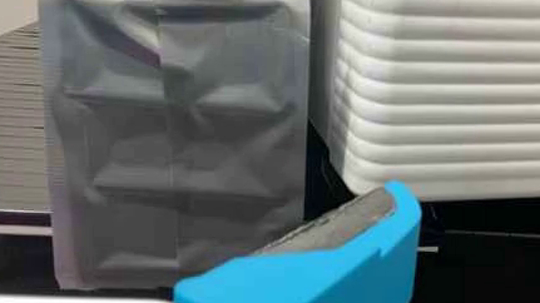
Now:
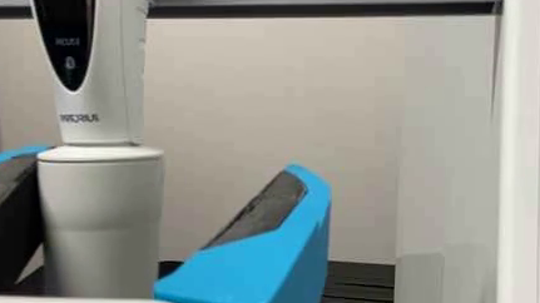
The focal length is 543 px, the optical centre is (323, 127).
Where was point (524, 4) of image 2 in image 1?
out of view
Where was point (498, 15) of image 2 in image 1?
out of view
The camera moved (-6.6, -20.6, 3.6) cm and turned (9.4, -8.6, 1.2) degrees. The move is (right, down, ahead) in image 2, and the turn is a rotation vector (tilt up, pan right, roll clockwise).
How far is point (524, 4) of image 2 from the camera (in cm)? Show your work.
Match in image 1: out of view, so can't triangulate
Estimated depth ~ 15.5 cm
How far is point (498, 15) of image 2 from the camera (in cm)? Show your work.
Match in image 1: out of view, so can't triangulate
Estimated depth ~ 16.8 cm
